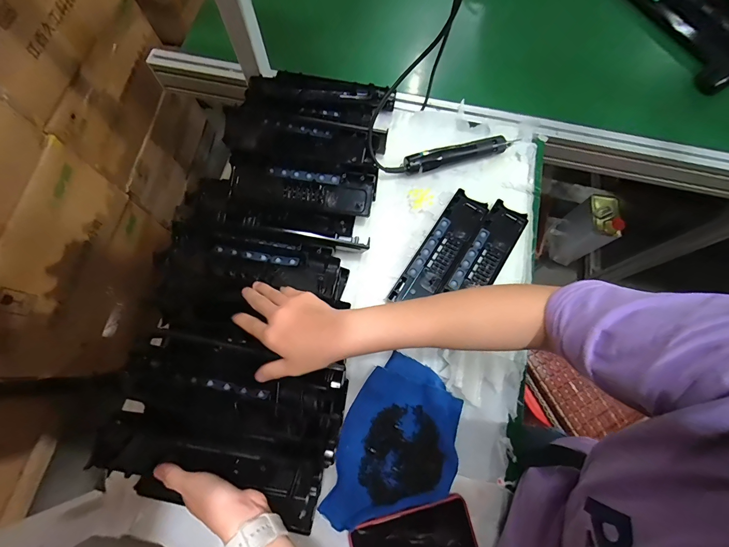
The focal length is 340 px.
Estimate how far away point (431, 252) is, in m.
0.575
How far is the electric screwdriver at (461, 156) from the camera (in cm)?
63.6
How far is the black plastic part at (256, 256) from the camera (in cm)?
49.0
